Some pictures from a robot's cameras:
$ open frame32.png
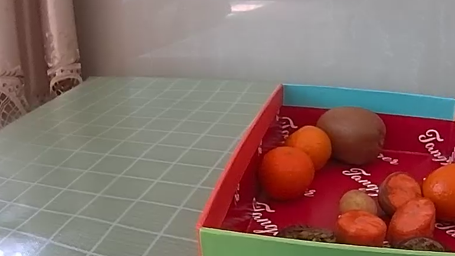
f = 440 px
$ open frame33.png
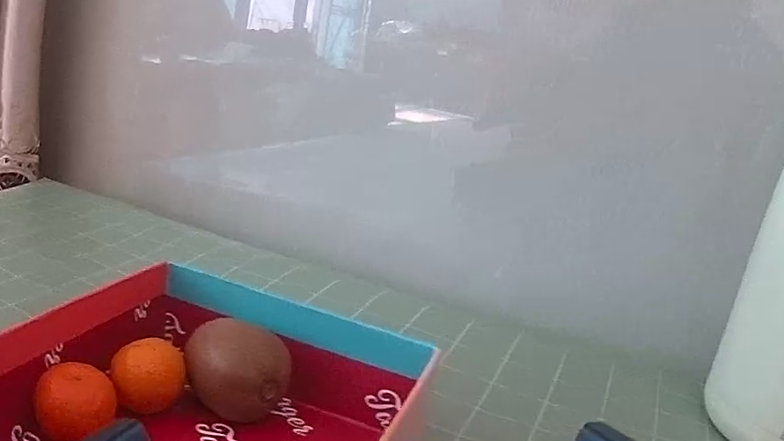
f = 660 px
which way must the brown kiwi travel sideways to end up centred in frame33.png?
right
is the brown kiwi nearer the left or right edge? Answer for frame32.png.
right
